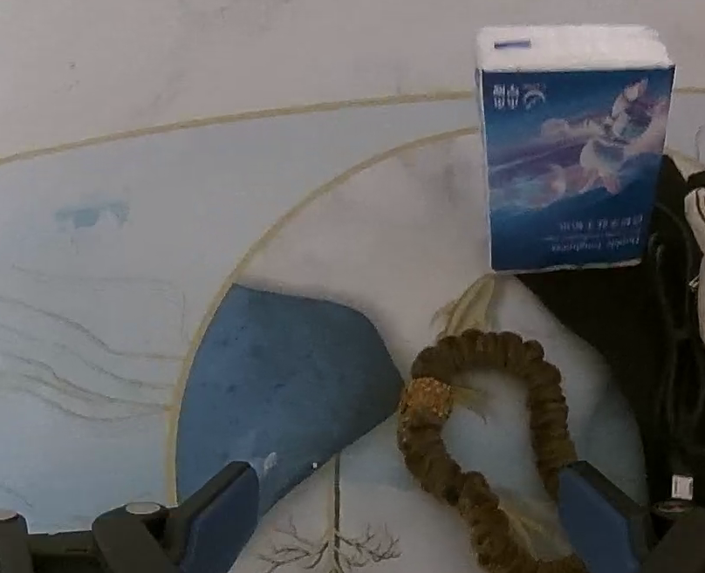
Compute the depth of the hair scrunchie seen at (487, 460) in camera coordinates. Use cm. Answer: ~18.4 centimetres.
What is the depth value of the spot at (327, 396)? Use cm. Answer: ~20.0 centimetres.
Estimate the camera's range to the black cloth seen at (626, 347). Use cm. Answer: ~18.9 centimetres.
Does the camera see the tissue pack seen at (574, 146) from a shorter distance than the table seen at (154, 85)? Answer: Yes.
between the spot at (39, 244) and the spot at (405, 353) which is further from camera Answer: The spot at (39, 244).
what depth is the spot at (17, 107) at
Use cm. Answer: ~30.1 centimetres.
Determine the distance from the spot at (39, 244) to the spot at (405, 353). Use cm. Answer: ~15.7 centimetres.
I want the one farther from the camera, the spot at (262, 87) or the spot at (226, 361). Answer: The spot at (262, 87).
